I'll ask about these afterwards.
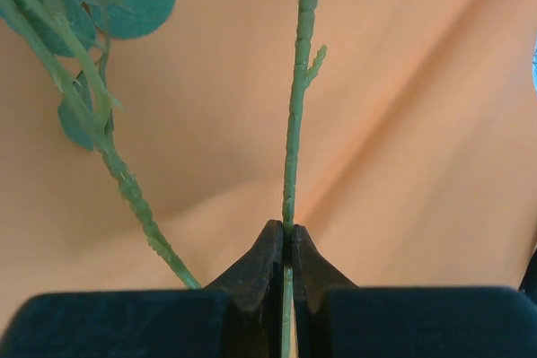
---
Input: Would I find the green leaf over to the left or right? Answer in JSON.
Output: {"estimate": "left"}
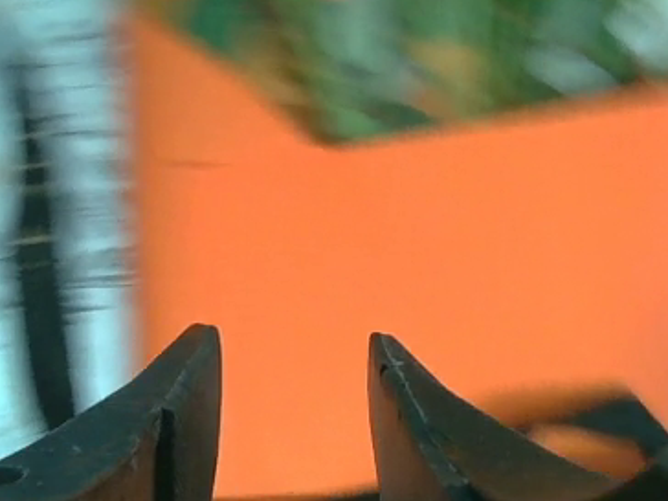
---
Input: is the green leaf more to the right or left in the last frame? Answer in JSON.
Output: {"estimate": "left"}
